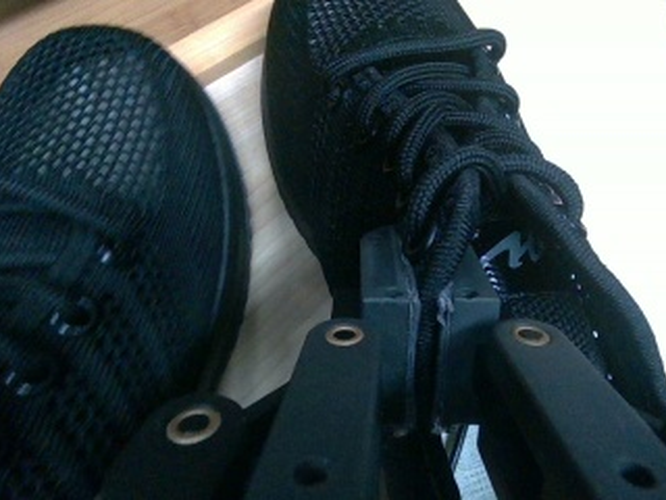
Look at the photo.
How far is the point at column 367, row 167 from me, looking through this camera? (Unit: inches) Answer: 4.9 inches
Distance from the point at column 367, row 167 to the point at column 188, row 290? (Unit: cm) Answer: 7.0 centimetres
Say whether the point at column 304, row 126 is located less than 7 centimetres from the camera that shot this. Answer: no
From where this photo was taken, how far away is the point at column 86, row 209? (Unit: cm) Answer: 13.4 centimetres
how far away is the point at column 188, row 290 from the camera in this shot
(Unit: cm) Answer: 14.7 centimetres
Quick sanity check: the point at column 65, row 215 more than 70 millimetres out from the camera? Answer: yes
